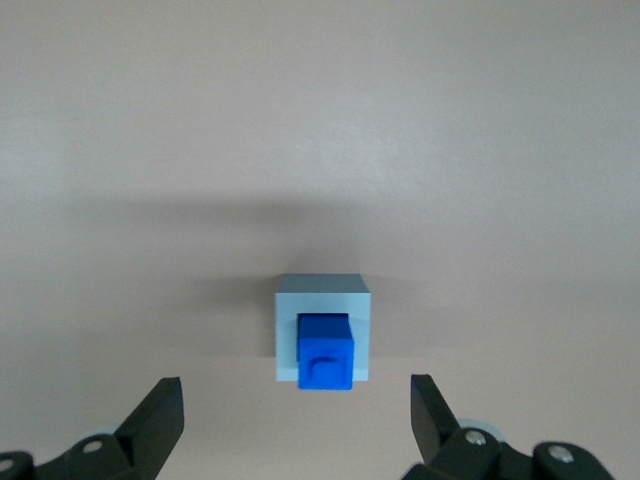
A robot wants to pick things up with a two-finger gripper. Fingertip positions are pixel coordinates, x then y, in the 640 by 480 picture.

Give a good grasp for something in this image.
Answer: [[275, 361], [374, 352]]

